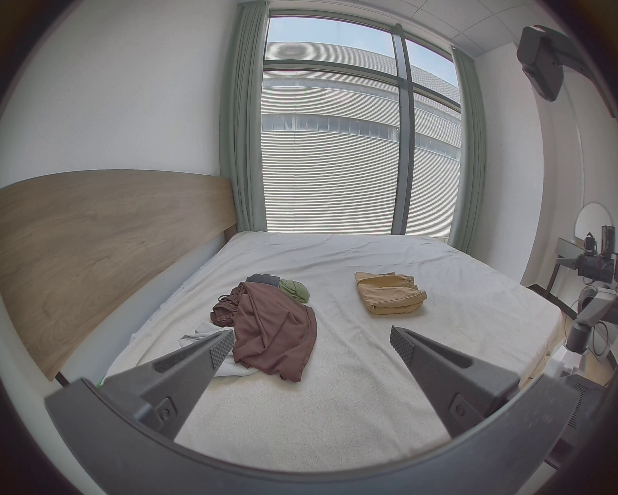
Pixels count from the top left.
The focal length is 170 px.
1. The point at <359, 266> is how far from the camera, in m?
0.859 m.
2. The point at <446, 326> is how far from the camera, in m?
0.436 m.
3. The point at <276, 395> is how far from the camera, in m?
0.274 m.
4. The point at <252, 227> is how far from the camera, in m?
1.425 m.
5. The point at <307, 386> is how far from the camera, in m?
0.298 m.
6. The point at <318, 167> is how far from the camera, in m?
1.427 m.
